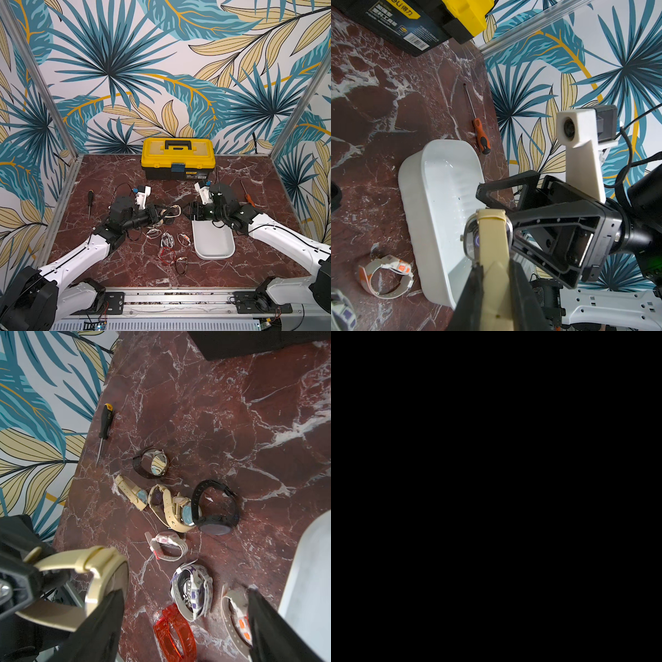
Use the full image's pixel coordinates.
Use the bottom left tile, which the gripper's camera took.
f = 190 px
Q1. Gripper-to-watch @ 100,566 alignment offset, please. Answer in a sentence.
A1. Aligning the claw with the watch @ 100,566 in the gripper's frame takes 4.1 cm left and 1.7 cm up.

